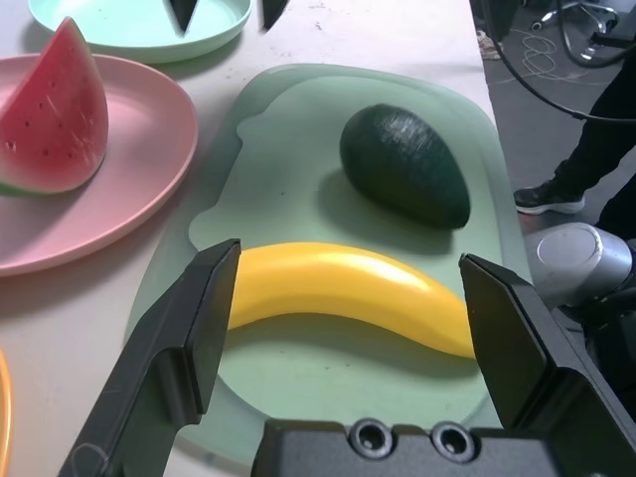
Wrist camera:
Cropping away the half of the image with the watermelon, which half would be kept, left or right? right
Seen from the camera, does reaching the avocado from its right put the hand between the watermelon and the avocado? no
